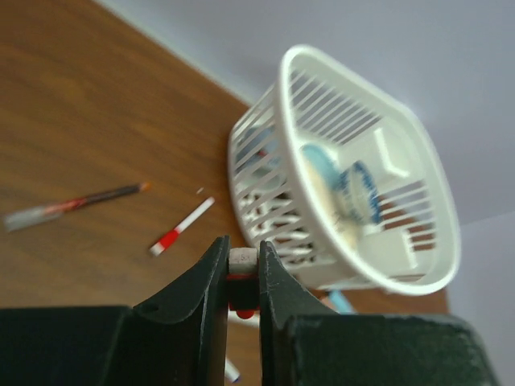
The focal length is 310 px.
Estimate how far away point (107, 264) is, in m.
0.32
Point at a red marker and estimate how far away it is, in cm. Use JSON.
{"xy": [169, 239], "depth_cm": 36.3}
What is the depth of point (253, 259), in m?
0.12
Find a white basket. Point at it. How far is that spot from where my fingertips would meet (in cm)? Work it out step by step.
Where the fingertips would meet: at (245, 247), depth ≈ 14.8 cm
White basket: at (319, 104), depth ≈ 52.3 cm
Forward = object depth - fingertip depth = 52.3 - 14.8 = 37.5 cm
Right of the fingertips ≈ 10.2 cm
Down from the fingertips ≈ -17.7 cm
Total distance = √(forward² + right² + down²) = √(37.5² + 10.2² + (-17.7)²) = 42.7 cm
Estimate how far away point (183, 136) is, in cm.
44.2
